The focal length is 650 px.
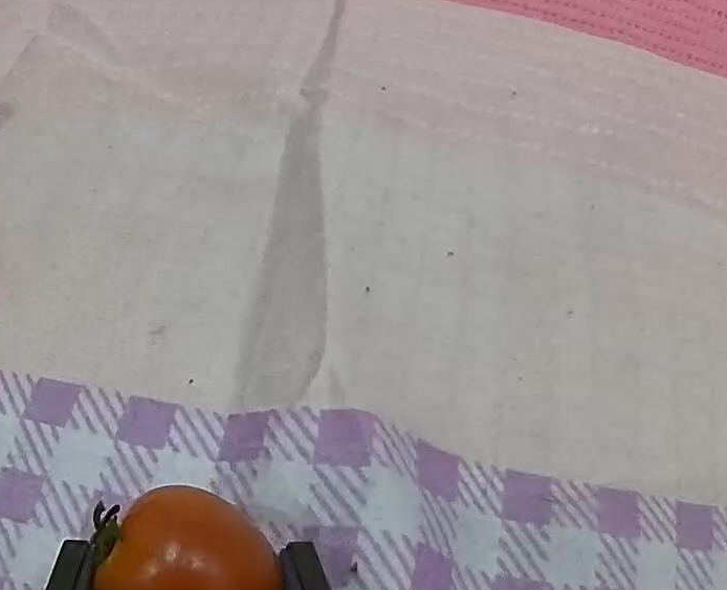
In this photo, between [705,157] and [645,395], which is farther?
[705,157]

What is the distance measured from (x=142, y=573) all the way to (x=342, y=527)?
0.159 ft

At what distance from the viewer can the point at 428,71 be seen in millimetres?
252

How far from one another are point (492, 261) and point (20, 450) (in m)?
0.140

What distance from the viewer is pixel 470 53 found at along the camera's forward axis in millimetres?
266

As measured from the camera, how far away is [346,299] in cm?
17.3

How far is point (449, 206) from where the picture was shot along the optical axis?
20.2 centimetres

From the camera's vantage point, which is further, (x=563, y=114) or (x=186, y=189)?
(x=563, y=114)

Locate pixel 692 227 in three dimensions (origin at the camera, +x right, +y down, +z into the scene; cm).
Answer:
(12.3, -2.8, 21.5)

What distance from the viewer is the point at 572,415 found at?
0.527 feet

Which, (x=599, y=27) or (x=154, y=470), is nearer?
(x=154, y=470)

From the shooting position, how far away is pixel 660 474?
15.3cm

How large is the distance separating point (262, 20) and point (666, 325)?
0.205m

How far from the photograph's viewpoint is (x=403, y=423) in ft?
0.499

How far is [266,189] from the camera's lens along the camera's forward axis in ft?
0.651

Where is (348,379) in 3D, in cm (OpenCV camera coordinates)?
(-0.4, 2.1, 15.8)

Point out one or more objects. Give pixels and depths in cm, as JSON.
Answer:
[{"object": "cloth", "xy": [505, 187], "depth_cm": 21.1}]

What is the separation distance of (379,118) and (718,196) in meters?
0.139
